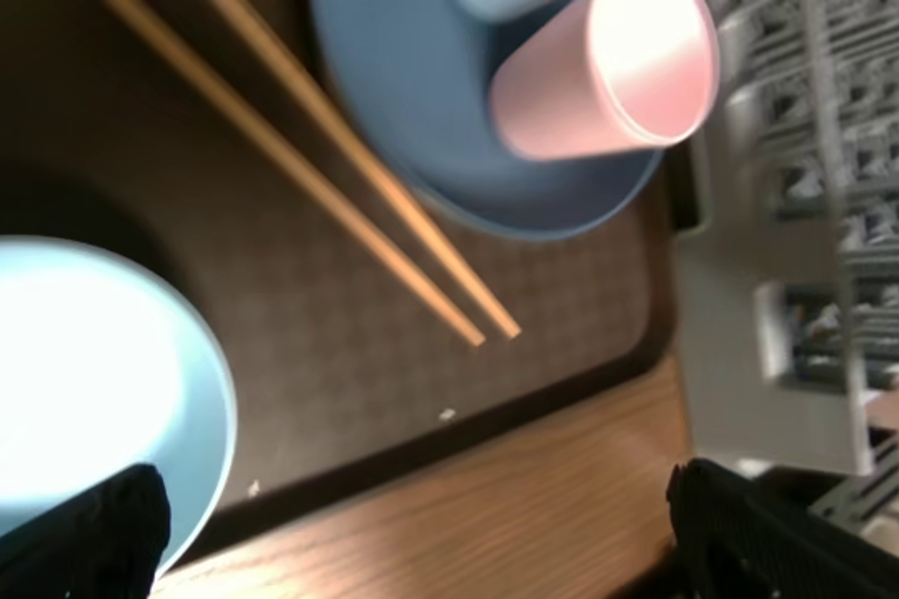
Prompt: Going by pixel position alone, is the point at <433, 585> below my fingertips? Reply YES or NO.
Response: YES

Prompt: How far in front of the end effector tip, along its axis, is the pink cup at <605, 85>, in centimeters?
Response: roughly 15.1 centimeters

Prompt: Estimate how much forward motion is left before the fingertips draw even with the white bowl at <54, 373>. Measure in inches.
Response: roughly 3.7 inches

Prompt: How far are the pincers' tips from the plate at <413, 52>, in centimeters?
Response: roughly 23.0 centimeters

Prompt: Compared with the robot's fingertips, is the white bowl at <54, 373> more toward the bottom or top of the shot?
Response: top

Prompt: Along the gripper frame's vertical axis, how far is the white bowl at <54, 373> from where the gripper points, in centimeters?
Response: down by 4.0 centimeters

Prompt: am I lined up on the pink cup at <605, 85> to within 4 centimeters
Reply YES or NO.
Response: NO

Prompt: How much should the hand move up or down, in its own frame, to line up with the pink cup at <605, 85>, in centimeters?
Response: up by 5.5 centimeters

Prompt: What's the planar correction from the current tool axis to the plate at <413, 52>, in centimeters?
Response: left by 0.1 centimeters, up by 6.5 centimeters

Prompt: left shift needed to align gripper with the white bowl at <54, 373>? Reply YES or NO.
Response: YES

